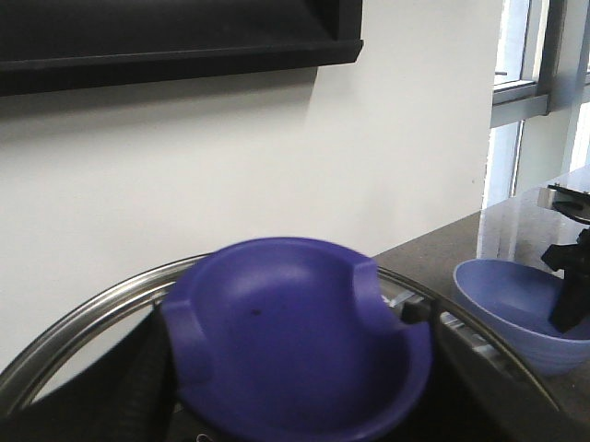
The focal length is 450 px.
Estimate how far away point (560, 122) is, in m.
1.403
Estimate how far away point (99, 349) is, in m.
0.083
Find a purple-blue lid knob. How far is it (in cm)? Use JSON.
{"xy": [296, 323], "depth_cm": 11.0}
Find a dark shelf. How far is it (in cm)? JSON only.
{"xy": [176, 36], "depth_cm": 38.3}
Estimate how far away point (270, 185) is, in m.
0.535
